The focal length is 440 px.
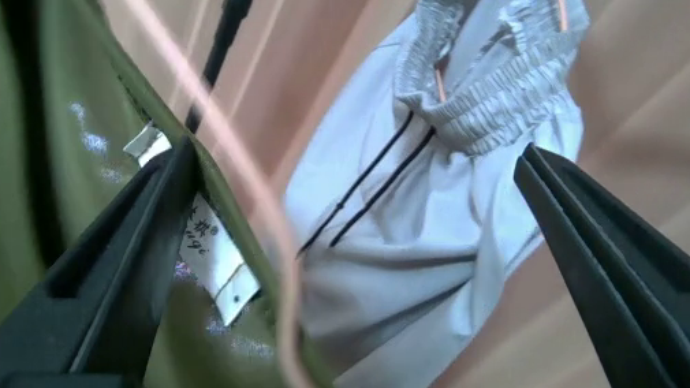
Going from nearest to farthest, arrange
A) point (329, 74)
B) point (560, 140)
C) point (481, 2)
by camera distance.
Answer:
point (560, 140) < point (481, 2) < point (329, 74)

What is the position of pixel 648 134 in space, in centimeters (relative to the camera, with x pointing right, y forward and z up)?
(32.0, 47.4, 6.3)

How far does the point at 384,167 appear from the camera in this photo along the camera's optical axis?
15.98 inches

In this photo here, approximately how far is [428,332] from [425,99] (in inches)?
6.23

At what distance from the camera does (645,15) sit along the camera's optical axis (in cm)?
45.8

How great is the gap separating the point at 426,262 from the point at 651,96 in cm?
33.4

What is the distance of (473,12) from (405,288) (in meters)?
0.274

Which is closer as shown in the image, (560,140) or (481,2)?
(560,140)

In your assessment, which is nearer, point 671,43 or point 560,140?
point 560,140

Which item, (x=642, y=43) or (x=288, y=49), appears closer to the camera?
(x=642, y=43)

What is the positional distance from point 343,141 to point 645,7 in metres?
0.352

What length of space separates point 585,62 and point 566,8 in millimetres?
246

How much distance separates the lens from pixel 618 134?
1.593 feet

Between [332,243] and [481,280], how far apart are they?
21.2cm

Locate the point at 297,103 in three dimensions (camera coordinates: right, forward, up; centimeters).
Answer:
(-9.3, 84.7, 17.5)

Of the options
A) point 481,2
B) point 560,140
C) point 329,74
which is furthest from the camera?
point 329,74

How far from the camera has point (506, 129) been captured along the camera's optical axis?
0.871ft

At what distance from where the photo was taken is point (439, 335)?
0.871 ft

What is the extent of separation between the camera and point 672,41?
1.443 ft

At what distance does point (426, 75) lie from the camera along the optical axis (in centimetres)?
40.3

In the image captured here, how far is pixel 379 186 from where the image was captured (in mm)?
410

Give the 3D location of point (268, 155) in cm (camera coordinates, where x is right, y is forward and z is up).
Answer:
(-16.2, 92.7, 8.1)

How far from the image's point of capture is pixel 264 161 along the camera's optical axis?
0.937 m
